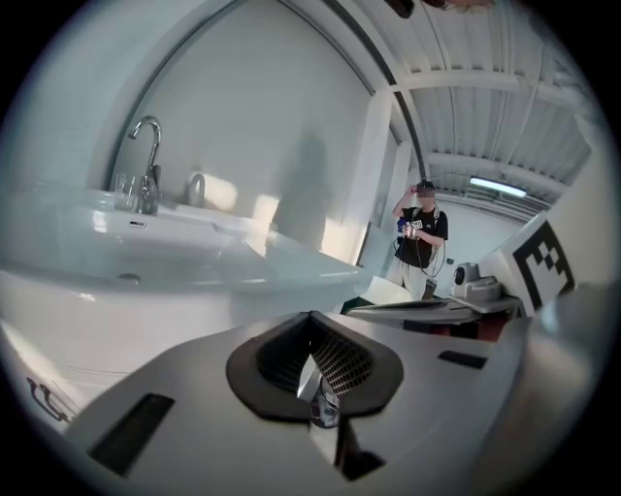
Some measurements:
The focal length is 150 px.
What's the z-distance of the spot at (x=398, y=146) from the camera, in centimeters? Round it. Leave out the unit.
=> 188
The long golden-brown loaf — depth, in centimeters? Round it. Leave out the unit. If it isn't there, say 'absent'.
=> absent
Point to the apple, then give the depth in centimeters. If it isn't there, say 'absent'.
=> absent
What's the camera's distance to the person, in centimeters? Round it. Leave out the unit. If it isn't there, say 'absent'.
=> 113
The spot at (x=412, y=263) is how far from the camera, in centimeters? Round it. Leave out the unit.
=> 125
